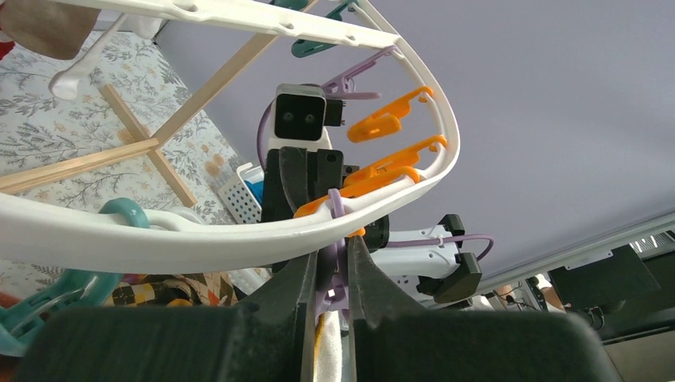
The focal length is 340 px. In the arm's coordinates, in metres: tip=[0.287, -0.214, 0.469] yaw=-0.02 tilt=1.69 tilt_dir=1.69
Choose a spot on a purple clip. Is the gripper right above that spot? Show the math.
Purple clip: at (337, 208)
Where the gripper would land: (334, 237)
Gap right in the picture: about -0.017 m
Gap up in the picture: about -0.007 m, ignoring height (the point only appears above the landing spot because of the viewpoint)
Picture right, in the arm's axes = (cos(yaw), sin(yaw)) = (cos(-0.02), sin(-0.02)) = (1.000, -0.020)
Picture up, in the arm's axes = (-sin(yaw), cos(yaw)) = (0.020, 1.000)
Move = gap right * picture right + gap up * picture up = -0.017 * (1.000, -0.020) + (-0.007) * (0.020, 1.000) = (-0.017, -0.007) m
New position = tip + move = (0.287, -0.214) + (-0.017, -0.007) = (0.270, -0.221) m
Distance to move = sqrt((-0.017)^2 + (-0.007)^2) = 0.018 m
Lined up (within 0.02 m)? 0.018 < 0.02, so yes
